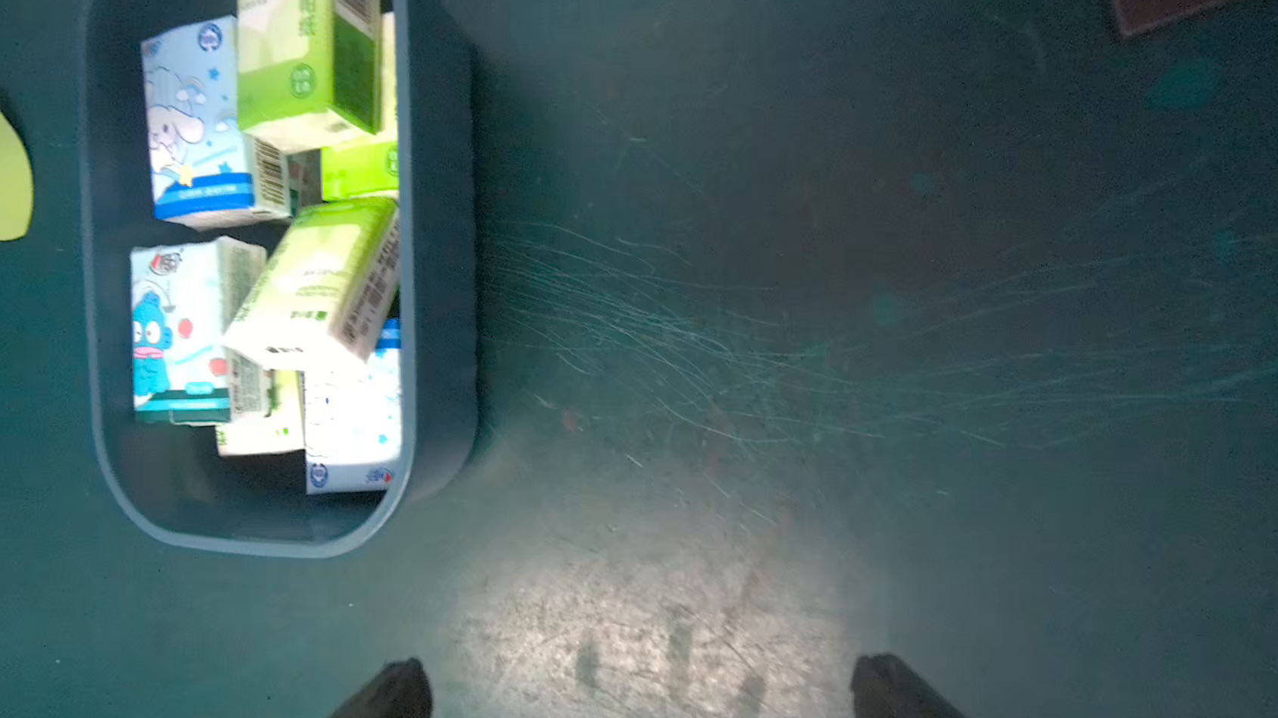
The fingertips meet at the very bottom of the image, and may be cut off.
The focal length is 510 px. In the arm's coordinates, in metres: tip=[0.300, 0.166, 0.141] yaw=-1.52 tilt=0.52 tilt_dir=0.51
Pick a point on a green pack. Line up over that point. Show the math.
Green pack: at (309, 26)
Going straight down, the gripper lands at: (707, 536)
Offset right in the image: about -0.151 m
Offset up in the image: about 0.191 m
Image right, in the arm's axes = (cos(yaw), sin(yaw)) = (cos(-1.52), sin(-1.52)) = (0.051, -0.999)
Image up, in the arm's axes = (-sin(yaw), cos(yaw)) = (0.999, 0.051)
Move = offset right * image right + offset up * image up = -0.151 * (0.051, -0.999) + 0.191 * (0.999, 0.051) = (0.183, 0.161) m
Goal = tip + move = (0.300, 0.166) + (0.183, 0.161) = (0.483, 0.327) m
Length of the move = sqrt(0.183^2 + 0.161^2) = 0.244 m
Lined up before the move (within 0.02 m)? 0.244 >= 0.02, so no
